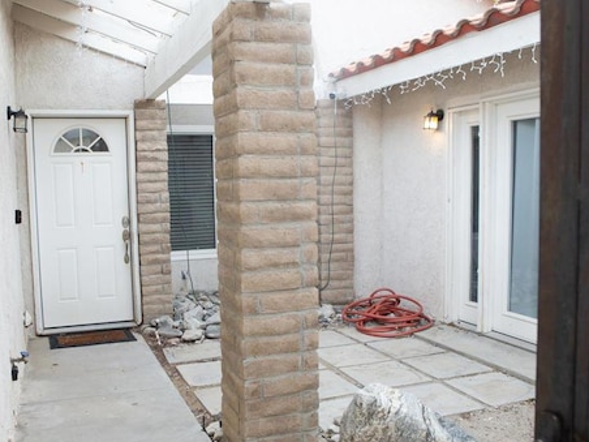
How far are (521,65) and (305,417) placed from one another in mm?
3632

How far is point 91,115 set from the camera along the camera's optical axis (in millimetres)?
5865

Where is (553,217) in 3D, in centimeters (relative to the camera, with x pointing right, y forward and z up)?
(47, 110, 1)

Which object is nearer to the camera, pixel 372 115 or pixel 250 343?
pixel 250 343

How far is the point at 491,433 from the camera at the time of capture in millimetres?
3642

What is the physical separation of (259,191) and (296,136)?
341 millimetres

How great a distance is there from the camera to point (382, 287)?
23.6 feet

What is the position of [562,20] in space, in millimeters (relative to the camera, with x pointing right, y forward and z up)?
(470, 1079, 353)

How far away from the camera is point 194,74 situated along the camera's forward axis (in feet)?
23.6

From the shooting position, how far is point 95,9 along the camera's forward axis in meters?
4.72

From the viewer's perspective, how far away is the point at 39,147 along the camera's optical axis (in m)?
5.73

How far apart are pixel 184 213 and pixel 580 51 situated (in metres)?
6.72

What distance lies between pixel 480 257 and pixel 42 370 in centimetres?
411

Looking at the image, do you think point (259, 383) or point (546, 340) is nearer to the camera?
point (546, 340)

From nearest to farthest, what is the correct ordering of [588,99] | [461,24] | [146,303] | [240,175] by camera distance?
[588,99] < [240,175] < [461,24] < [146,303]

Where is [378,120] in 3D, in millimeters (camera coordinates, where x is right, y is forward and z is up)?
(994, 7102, 1197)

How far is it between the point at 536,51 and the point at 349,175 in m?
2.69

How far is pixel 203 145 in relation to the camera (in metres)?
7.49

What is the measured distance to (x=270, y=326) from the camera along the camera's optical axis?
2947 millimetres

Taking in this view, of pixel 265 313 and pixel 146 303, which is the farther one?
pixel 146 303

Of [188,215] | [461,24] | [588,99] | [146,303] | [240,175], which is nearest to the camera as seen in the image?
[588,99]

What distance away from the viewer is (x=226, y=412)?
10.6 ft

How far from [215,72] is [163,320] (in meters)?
3.54
